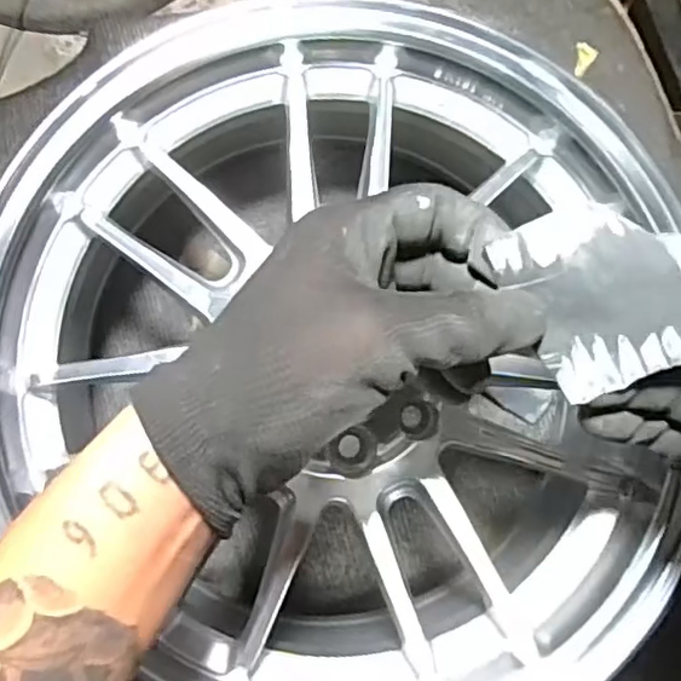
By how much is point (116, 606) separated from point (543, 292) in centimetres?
17.7

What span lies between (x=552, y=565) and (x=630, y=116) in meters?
0.395

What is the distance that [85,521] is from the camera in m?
0.220

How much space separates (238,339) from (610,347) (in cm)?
12.9

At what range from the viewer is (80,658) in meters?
0.226

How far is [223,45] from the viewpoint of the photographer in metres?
0.412

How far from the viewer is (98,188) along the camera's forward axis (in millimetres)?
406

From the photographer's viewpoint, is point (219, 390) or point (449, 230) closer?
point (219, 390)

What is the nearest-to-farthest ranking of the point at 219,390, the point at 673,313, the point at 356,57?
1. the point at 219,390
2. the point at 673,313
3. the point at 356,57

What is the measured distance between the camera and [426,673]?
0.396 meters

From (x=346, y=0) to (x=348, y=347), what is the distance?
11.54 inches

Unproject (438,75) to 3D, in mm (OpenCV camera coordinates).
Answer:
(60, -164, 428)

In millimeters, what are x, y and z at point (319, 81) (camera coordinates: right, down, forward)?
(-13, -159, 422)

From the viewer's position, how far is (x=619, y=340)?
252 mm

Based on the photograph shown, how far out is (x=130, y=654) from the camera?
0.784 feet

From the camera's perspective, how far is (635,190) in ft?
1.315

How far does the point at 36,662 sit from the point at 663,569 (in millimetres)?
306

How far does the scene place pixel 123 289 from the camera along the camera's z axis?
22.19 inches

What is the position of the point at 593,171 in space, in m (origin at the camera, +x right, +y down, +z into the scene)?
(0.147, -0.100, 0.417)

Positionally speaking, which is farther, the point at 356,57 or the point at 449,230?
the point at 356,57

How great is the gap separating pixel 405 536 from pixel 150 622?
359 mm

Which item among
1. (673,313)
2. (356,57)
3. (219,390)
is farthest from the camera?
(356,57)

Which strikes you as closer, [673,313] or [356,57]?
[673,313]
